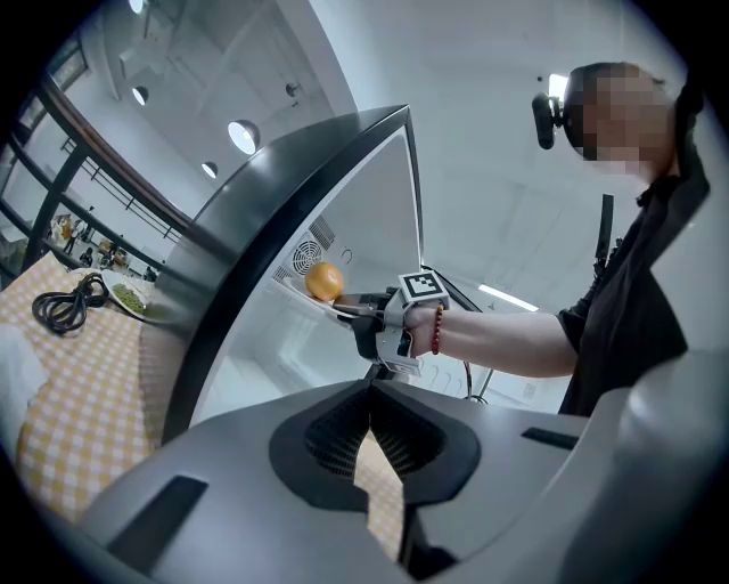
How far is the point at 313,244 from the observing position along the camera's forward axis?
15.33 inches

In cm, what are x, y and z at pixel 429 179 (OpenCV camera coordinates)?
(93.8, -167.7, 217.2)

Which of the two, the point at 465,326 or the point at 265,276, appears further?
the point at 465,326

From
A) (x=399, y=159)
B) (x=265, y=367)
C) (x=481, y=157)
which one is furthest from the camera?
(x=481, y=157)

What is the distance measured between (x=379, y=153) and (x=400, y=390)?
284 millimetres

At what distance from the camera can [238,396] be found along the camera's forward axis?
0.639 ft

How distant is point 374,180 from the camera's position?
0.861ft

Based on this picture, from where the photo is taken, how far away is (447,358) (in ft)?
1.572

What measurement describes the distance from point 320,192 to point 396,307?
7.05 inches

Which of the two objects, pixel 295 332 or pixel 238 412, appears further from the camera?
pixel 295 332

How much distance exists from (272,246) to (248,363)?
0.313m

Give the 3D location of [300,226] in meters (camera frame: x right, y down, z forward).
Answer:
(-0.051, -0.052, 0.124)

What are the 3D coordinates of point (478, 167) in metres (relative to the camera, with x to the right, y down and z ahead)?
(1.627, -1.828, 1.882)

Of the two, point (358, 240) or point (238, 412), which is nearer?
point (238, 412)

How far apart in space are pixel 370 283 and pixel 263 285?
0.413m

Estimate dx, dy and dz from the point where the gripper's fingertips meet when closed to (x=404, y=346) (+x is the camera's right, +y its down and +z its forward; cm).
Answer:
(4.8, 2.2, 12.7)

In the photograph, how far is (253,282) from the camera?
0.359 ft

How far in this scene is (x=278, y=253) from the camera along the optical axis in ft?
0.387

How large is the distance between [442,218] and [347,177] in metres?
3.473

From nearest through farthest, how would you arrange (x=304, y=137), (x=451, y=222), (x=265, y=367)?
(x=304, y=137), (x=265, y=367), (x=451, y=222)

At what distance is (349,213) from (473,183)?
2876mm

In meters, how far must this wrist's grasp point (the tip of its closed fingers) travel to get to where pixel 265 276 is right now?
0.106

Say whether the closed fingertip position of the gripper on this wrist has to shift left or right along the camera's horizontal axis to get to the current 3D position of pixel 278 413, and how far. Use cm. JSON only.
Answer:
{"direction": "left", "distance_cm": 4.6}

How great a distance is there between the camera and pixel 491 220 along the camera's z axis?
7.995ft

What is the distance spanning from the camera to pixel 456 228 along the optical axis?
9.786 feet

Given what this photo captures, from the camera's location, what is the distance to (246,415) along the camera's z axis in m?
0.056

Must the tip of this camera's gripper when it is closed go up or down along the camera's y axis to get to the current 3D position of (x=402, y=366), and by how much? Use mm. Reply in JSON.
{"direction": "down", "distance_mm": 45}
